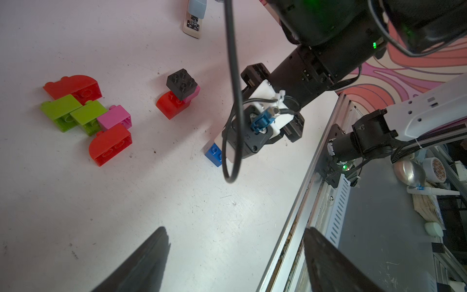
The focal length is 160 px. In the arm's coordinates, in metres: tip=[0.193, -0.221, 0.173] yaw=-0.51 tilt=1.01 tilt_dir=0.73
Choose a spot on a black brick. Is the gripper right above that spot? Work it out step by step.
Black brick: pixel (181, 84)
Where the gripper would land: (179, 232)
Offset right in the image ≈ -0.037 m
Offset up in the image ≈ 0.182 m
Image right, in the arm's axes = (cos(yaw), sin(yaw)) = (cos(-0.51), sin(-0.51)) = (0.873, -0.488)
Image up, in the arm's axes = (-sin(yaw), cos(yaw)) = (0.488, 0.873)
Move = offset right × image right + offset up × image up = -0.037 × (0.873, -0.488) + 0.182 × (0.488, 0.873) = (0.057, 0.177) m
Goal = tip + move = (0.193, -0.221) + (0.057, 0.177) = (0.250, -0.044) m
Distance to move = √(0.057² + 0.177²) = 0.186 m
Lined up (within 0.02 m)? 0.186 ≥ 0.02, so no
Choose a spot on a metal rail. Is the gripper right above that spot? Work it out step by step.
Metal rail: pixel (298, 202)
Where the gripper would land: (179, 232)
Offset right in the image ≈ 0.234 m
Offset up in the image ≈ 0.051 m
Image right, in the arm's axes = (cos(yaw), sin(yaw)) = (cos(-0.51), sin(-0.51)) = (0.873, -0.488)
Image up, in the arm's axes = (-sin(yaw), cos(yaw)) = (0.488, 0.873)
Move = offset right × image right + offset up × image up = 0.234 × (0.873, -0.488) + 0.051 × (0.488, 0.873) = (0.229, -0.070) m
Goal = tip + move = (0.193, -0.221) + (0.229, -0.070) = (0.422, -0.291) m
Distance to move = √(0.229² + (-0.070)²) = 0.239 m
Lined up (within 0.02 m)? 0.239 ≥ 0.02, so no
